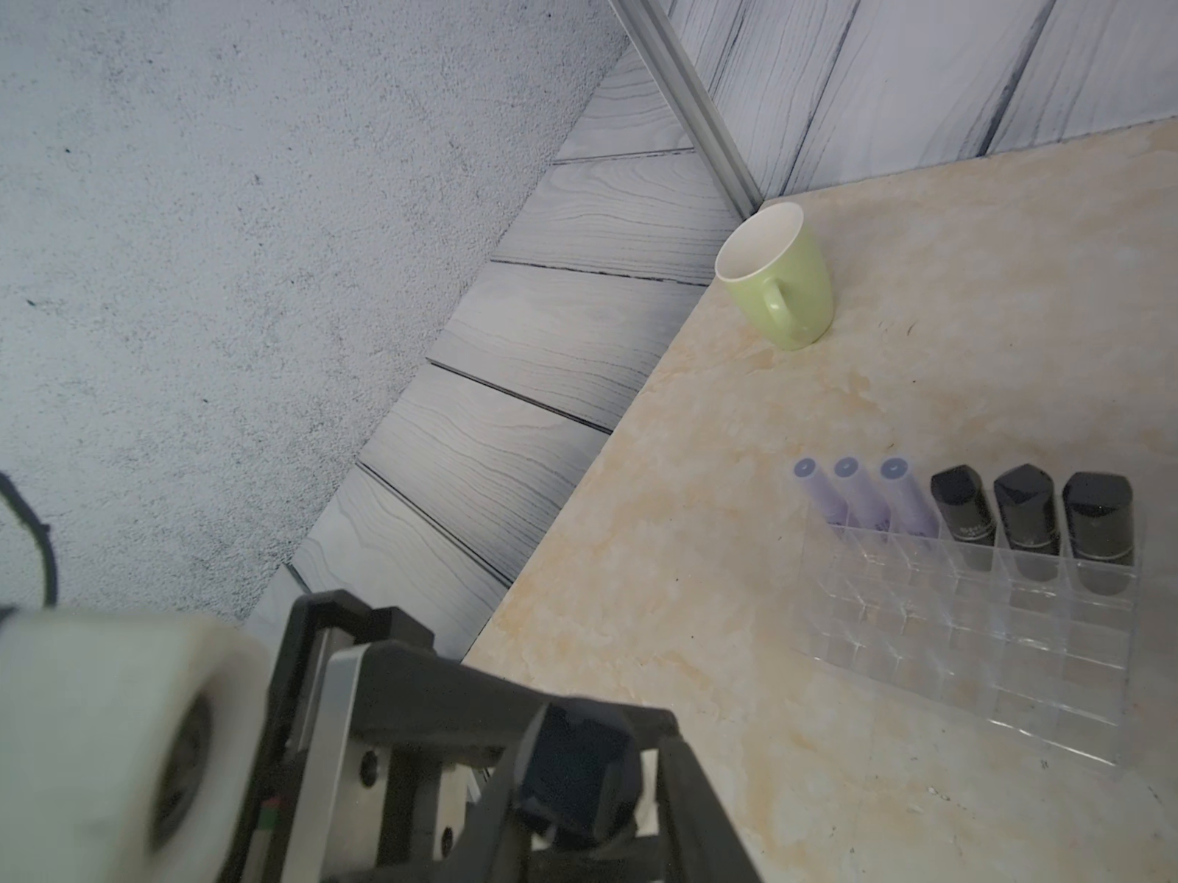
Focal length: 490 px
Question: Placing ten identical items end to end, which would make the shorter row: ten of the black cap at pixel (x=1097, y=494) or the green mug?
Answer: The black cap.

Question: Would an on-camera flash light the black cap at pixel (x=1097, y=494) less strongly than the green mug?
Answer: No.

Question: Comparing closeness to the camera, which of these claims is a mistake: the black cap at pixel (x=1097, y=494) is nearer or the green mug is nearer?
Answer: The green mug is nearer.

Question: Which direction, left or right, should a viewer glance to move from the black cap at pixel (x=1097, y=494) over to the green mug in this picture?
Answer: Left.

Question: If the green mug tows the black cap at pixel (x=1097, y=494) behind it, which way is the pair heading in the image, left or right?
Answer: Left.

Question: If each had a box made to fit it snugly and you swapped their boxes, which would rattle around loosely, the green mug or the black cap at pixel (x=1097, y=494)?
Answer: The black cap.

